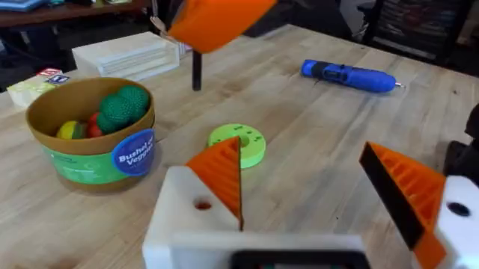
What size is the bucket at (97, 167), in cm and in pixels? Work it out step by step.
Real span ≈ 15.7 cm
Edges: (89, 79), (92, 191)
Span in pixels = √((92 - 89)² + (191 - 79)²) = 112 px
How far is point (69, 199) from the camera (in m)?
0.347
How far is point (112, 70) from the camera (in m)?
0.555
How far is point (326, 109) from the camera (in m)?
0.554
